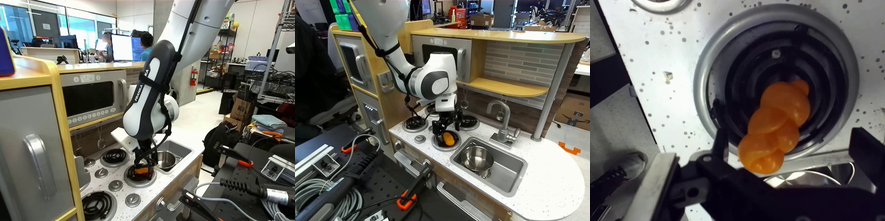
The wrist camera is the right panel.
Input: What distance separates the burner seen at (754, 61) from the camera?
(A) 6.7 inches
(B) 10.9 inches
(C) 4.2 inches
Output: (A)
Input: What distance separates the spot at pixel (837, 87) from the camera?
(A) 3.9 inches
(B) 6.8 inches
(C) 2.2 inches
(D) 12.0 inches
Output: (B)
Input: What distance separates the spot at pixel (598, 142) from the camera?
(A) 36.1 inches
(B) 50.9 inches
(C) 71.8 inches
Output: (A)
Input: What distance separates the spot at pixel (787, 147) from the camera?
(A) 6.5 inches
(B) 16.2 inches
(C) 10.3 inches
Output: (A)
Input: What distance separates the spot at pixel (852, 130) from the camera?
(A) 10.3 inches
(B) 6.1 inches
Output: (B)
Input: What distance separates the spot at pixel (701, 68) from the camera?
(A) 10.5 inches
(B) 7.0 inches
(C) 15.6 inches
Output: (B)
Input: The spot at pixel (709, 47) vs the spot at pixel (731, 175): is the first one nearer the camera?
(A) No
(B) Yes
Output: (A)
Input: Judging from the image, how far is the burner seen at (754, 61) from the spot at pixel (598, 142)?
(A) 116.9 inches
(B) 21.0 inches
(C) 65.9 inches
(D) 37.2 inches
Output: (D)
